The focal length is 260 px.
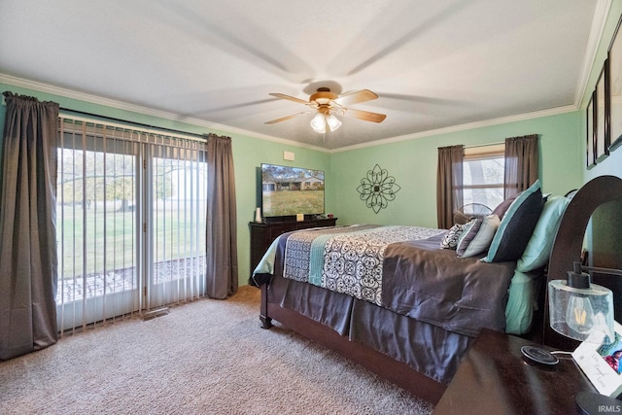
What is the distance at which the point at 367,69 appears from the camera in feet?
7.20

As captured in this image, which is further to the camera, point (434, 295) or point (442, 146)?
point (442, 146)

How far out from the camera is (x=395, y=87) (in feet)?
8.39

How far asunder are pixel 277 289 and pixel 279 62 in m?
2.04

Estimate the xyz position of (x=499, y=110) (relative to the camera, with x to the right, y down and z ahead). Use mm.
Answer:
(2267, -1171, 3188)

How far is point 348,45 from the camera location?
1.87 m

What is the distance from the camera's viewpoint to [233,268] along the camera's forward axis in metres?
3.77

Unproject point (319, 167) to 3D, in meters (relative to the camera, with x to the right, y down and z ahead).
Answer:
(0.17, -0.81, 5.34)

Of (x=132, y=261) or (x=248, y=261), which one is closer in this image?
(x=132, y=261)

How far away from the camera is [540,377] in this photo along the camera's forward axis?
2.86ft

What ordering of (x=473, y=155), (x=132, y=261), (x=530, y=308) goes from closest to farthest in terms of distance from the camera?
(x=530, y=308) < (x=132, y=261) < (x=473, y=155)

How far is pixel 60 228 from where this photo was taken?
2.55 meters

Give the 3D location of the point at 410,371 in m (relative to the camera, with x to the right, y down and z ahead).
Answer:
(0.65, 1.07, 1.73)

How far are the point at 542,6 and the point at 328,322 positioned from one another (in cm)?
250

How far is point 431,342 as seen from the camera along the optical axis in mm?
1612

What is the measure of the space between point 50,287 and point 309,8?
3.17 m

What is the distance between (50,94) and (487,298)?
12.9 feet

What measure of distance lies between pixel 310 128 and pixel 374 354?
3.10m

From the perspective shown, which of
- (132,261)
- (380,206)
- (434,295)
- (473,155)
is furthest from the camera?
(380,206)

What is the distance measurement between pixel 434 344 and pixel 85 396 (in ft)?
7.64

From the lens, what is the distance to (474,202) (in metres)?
3.76

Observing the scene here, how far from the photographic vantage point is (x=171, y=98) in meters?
2.84

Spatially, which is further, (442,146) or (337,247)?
(442,146)
